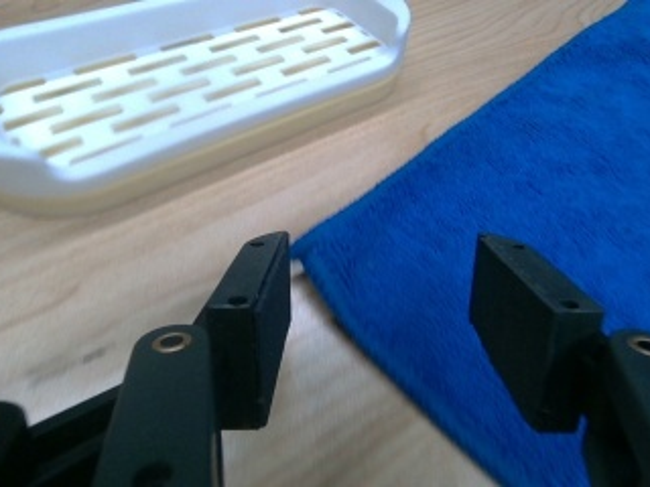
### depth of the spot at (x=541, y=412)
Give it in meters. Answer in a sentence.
From the viewpoint of this photo, the spot at (x=541, y=412) is 0.073 m away.

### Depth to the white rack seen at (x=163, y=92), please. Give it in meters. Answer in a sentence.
The range from the camera to the white rack seen at (x=163, y=92) is 0.158 m.

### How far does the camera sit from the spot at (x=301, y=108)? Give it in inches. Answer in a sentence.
From the lens, the spot at (x=301, y=108) is about 6.3 in away.

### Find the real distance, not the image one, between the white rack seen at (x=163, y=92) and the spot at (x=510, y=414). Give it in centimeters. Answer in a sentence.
The segment joining the white rack seen at (x=163, y=92) and the spot at (x=510, y=414) has a length of 15.1 cm.

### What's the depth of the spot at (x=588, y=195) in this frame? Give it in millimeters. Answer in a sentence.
Relative to the camera, the spot at (x=588, y=195) sits at a depth of 159 mm.

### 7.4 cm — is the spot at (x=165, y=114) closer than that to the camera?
no

